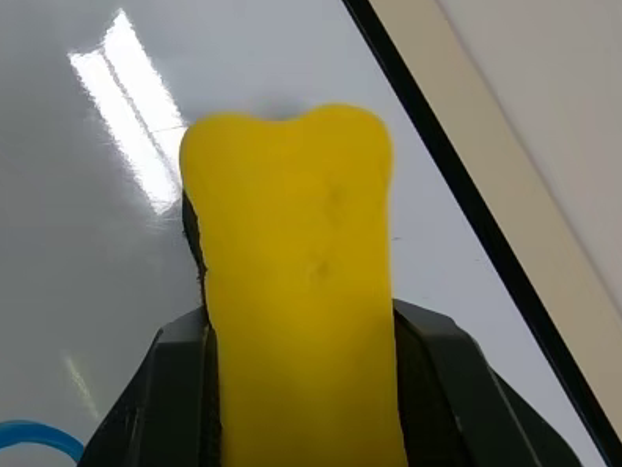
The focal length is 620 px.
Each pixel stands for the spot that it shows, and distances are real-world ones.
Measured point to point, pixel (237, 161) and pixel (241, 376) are 3.2 cm apart.
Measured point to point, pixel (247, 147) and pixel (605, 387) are 8.7 cm apart.
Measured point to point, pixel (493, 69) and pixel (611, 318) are 5.5 cm apart.
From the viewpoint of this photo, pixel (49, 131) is 11.4 cm away.
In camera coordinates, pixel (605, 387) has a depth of 12.7 cm.
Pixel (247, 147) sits 9.3 cm from the camera.
